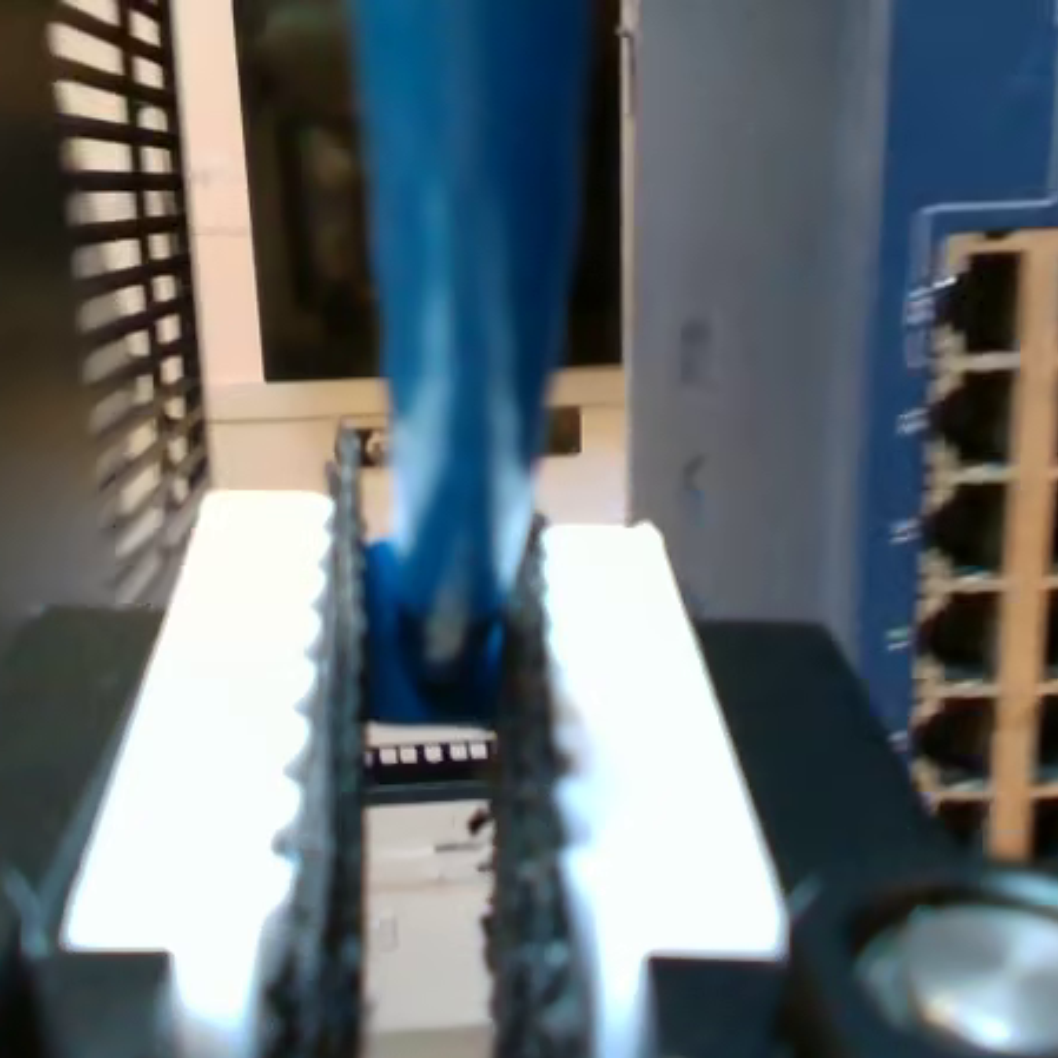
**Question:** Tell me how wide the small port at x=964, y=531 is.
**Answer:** 1.0cm.

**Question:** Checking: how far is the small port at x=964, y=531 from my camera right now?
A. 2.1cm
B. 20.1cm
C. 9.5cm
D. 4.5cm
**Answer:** B. 20.1cm

